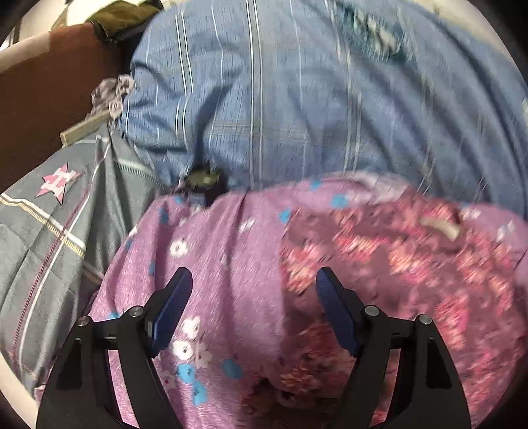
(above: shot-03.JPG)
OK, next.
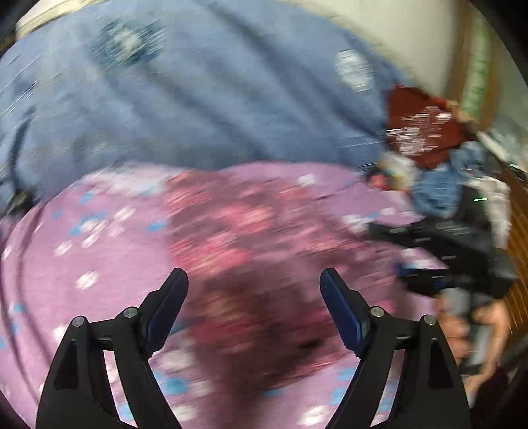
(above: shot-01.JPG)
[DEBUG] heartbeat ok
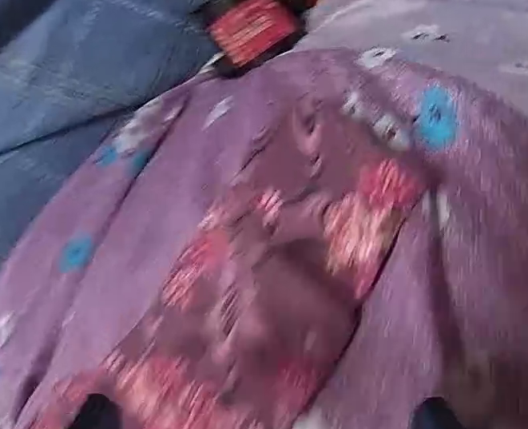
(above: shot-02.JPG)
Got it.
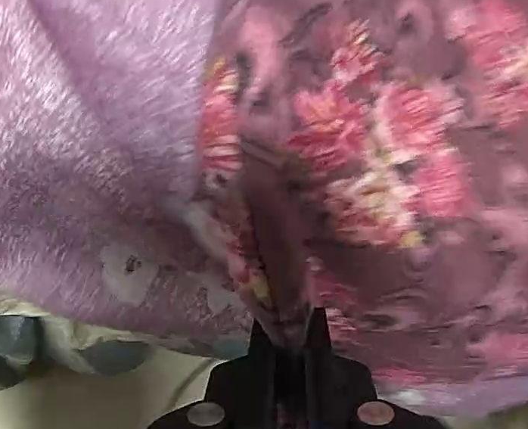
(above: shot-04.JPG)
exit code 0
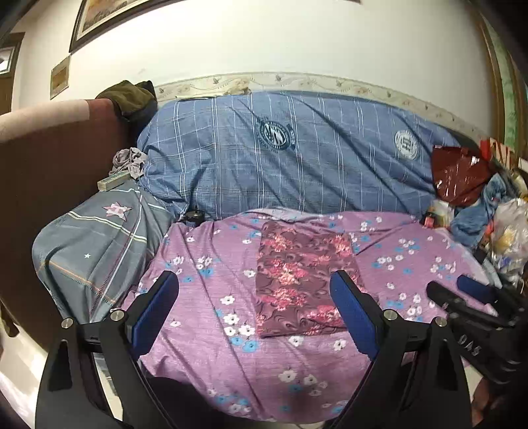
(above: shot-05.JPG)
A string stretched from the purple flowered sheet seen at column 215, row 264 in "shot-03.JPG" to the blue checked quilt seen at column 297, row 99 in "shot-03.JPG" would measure 23.7cm.
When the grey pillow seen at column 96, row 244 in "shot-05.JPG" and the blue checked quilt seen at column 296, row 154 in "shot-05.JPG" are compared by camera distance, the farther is the blue checked quilt.
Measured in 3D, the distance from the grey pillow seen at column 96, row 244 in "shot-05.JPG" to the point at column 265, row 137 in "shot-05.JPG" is 58.9cm.
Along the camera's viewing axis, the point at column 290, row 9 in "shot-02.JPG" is 30.8cm out.
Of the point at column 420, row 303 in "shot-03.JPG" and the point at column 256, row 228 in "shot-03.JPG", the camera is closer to the point at column 420, row 303 in "shot-03.JPG".
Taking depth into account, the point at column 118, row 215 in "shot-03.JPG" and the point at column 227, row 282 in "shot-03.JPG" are 18.6cm apart.
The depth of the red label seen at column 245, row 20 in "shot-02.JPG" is 29.1cm.
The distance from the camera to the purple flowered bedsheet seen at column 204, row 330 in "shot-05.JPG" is 29.2cm.
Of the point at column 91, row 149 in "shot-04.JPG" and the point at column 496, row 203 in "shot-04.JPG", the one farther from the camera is the point at column 496, row 203 in "shot-04.JPG".
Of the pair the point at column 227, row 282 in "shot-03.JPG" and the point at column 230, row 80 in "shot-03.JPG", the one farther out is the point at column 230, row 80 in "shot-03.JPG".
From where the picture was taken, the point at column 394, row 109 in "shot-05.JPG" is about 61.4cm away.
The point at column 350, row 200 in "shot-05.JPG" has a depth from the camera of 63.8cm.
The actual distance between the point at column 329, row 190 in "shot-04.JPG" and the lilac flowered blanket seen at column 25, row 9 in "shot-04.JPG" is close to 9.5cm.
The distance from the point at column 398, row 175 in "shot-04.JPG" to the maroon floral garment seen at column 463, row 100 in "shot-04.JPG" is 3.8cm.
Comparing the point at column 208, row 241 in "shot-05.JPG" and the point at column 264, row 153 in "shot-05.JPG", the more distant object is the point at column 264, row 153 in "shot-05.JPG".
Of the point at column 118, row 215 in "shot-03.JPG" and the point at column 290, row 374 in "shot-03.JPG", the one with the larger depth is the point at column 118, row 215 in "shot-03.JPG".
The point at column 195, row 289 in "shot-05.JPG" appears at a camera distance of 37.3cm.
